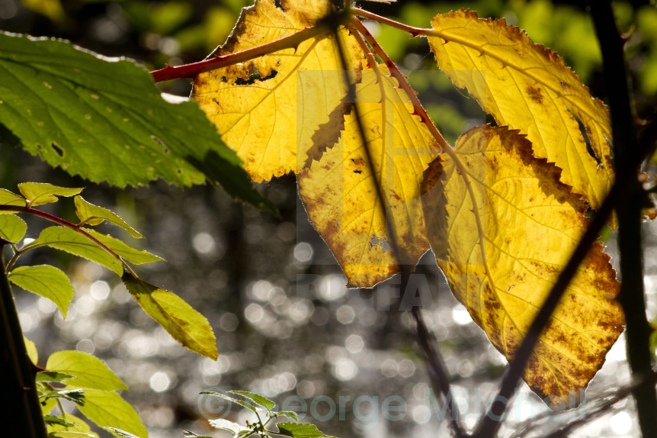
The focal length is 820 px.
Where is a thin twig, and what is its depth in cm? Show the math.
Position in the image: (238, 55)
Edge pixels: (155, 79), (327, 30)
Size in the image = sqrt((327 - 155)**2 + (79 - 30)**2) = 179 px
True size ~ 4.1 cm
Distance = focal length * true size / size in the image = 820 * 4.1 / 179 = 18.8 cm
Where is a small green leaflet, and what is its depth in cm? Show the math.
Position in the image: (92, 248)
Edge pixels: (40, 235), (162, 259)
Size in the image = sqrt((162 - 40)**2 + (259 - 235)**2) = 124 px
True size ~ 3.0 cm
Distance = focal length * true size / size in the image = 820 * 3.0 / 124 = 19.8 cm
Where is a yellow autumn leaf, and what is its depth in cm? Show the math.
Position in the image: (521, 256)
Edge pixels: (460, 138), (585, 384)
Size in the image = sqrt((585 - 460)**2 + (384 - 138)**2) = 276 px
True size ~ 6.5 cm
Distance = focal length * true size / size in the image = 820 * 6.5 / 276 = 19.3 cm
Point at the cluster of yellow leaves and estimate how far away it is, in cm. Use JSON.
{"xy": [425, 177], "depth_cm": 19.6}
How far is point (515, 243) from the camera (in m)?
0.195
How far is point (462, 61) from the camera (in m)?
0.214
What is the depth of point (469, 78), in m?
0.215
